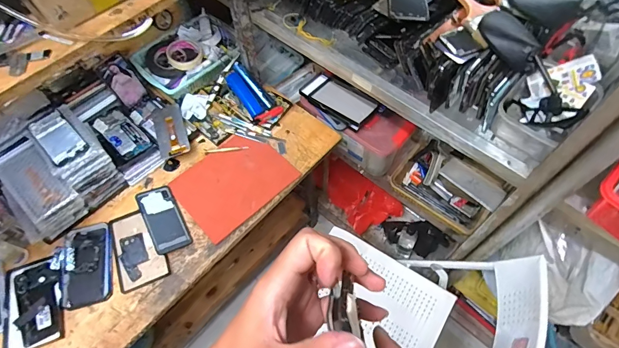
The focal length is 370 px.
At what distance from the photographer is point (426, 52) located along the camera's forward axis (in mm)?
668

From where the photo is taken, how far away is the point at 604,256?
765mm

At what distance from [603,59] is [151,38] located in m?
1.030

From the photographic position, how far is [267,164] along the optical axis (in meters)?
0.896

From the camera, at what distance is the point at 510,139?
63.8cm

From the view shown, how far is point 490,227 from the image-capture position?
0.779 m

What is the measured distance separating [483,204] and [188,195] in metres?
0.730

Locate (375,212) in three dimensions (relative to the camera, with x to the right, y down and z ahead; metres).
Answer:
(0.243, 0.143, 1.356)

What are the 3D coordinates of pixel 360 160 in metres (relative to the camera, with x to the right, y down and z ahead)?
(0.147, -0.039, 1.051)

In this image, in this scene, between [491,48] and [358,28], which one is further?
[358,28]

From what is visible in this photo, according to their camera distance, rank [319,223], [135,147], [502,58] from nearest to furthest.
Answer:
[502,58] < [135,147] < [319,223]

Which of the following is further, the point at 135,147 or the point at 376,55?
the point at 135,147

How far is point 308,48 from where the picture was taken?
2.569ft

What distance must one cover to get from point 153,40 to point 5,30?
1.602 feet

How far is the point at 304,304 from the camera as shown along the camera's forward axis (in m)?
0.281

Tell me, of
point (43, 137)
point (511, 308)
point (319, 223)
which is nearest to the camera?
point (511, 308)

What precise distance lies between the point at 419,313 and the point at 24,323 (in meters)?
0.899

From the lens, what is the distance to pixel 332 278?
0.248 m

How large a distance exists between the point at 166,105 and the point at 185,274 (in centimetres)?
43.6

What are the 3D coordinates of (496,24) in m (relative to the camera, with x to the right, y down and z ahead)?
(0.330, -0.264, 0.642)

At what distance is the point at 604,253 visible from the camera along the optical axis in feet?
2.515

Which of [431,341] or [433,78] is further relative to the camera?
[431,341]

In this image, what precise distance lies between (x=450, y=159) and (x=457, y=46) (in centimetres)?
41.3
